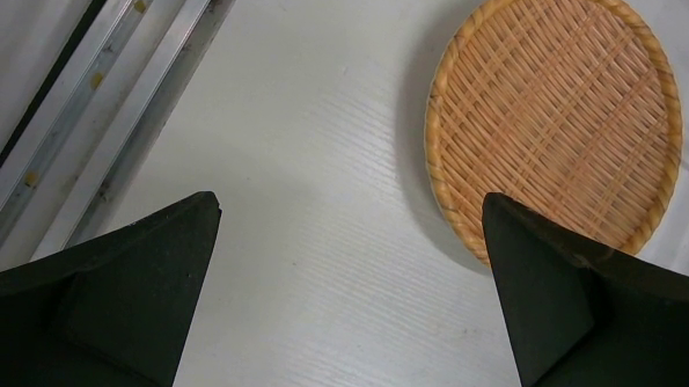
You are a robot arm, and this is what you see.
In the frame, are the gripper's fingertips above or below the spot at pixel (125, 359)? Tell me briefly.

The gripper's fingertips appear above the spot at pixel (125, 359) in the frame.

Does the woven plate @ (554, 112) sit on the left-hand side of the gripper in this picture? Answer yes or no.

No.

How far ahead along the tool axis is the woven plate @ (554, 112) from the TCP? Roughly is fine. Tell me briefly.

Roughly 102 millimetres.

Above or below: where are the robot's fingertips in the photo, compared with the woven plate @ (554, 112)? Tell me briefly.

The robot's fingertips appear below the woven plate @ (554, 112) in the photo.

